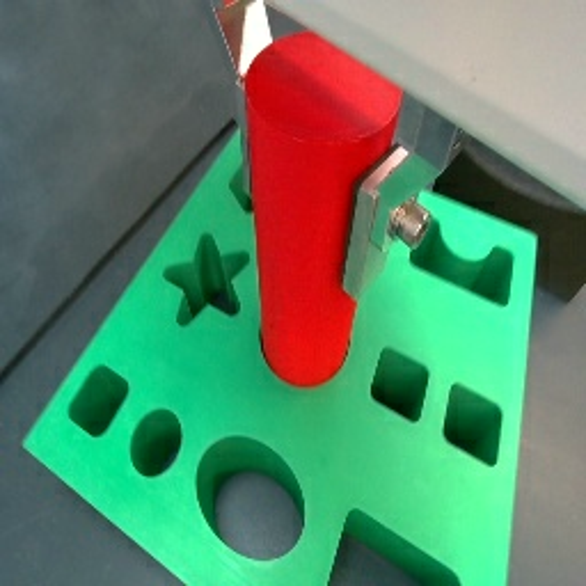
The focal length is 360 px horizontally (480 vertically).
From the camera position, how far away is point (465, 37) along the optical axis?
62mm

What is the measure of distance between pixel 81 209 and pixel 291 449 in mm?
226

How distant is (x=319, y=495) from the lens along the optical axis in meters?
0.170

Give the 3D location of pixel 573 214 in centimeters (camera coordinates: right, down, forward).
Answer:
(18.6, -4.0, 22.9)

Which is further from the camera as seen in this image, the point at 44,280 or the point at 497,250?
the point at 44,280

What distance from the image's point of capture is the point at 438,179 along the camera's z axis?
274 millimetres

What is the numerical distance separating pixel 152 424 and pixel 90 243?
152 millimetres

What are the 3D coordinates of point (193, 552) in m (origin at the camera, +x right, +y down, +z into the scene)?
(-0.042, 0.087, 0.161)

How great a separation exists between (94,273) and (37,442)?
0.436ft

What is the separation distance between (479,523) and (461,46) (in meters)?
0.161

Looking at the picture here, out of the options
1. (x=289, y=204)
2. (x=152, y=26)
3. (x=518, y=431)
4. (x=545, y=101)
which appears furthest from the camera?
(x=152, y=26)

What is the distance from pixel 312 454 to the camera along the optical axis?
0.179 meters

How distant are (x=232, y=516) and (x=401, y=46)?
0.659ft

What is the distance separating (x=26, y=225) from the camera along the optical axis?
0.860ft

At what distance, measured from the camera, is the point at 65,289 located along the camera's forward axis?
0.277m

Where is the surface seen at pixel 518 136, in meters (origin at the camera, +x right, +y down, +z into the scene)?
(0.040, -0.021, 0.061)

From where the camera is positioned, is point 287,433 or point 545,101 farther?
point 287,433

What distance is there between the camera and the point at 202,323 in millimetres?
214

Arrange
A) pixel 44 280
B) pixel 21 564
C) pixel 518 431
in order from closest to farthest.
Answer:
1. pixel 518 431
2. pixel 21 564
3. pixel 44 280

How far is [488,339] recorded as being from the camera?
0.671 ft

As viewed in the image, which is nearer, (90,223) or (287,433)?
(287,433)

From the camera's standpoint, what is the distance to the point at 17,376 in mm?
256

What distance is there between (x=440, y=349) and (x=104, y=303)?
0.806 feet
